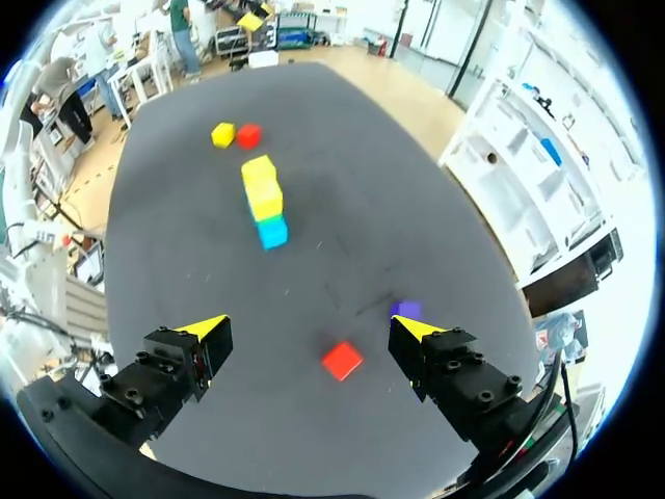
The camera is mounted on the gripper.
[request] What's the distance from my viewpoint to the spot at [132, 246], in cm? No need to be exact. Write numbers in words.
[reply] Twenty-six centimetres.
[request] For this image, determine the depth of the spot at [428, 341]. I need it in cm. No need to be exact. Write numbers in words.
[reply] Seven centimetres.
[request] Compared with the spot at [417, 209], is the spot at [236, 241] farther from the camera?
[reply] No.
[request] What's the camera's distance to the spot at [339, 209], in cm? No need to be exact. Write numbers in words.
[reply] Thirty-three centimetres.
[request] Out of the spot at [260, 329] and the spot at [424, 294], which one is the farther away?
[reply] The spot at [424, 294].
